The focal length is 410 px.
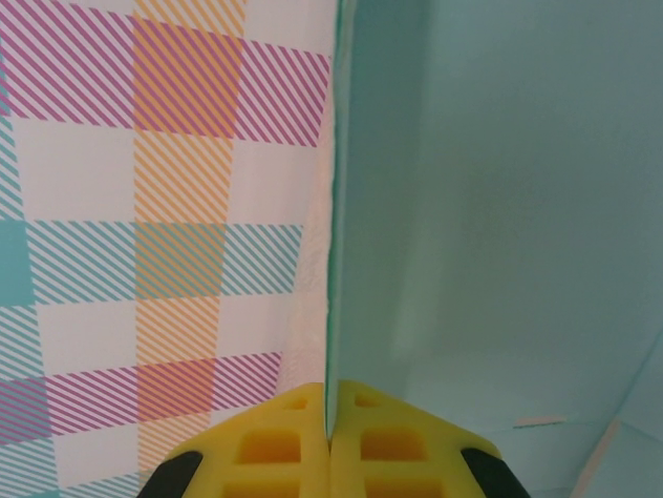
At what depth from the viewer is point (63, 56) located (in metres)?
0.31

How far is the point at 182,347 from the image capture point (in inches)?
18.43

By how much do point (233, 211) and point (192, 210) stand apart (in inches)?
1.59

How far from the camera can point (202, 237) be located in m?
0.42

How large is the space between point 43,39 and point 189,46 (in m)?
0.10

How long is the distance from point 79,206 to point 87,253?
0.155ft

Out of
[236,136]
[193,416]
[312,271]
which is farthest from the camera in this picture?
[193,416]

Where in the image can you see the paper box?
(500, 206)

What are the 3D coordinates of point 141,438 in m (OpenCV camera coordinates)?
(-0.236, 0.235, 0.503)

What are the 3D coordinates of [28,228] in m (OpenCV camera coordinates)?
(-0.266, -0.018, 0.355)

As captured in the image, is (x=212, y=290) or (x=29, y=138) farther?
(x=212, y=290)

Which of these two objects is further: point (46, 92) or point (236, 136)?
point (236, 136)

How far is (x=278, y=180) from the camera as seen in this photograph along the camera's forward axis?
425 mm

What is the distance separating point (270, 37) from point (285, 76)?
3.5cm

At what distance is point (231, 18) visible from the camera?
1.133 ft

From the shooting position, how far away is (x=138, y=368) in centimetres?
45.9

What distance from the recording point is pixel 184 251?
0.42 metres

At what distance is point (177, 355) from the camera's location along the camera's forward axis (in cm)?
47.1

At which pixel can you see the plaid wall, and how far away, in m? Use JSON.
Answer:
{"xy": [154, 227], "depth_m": 0.398}
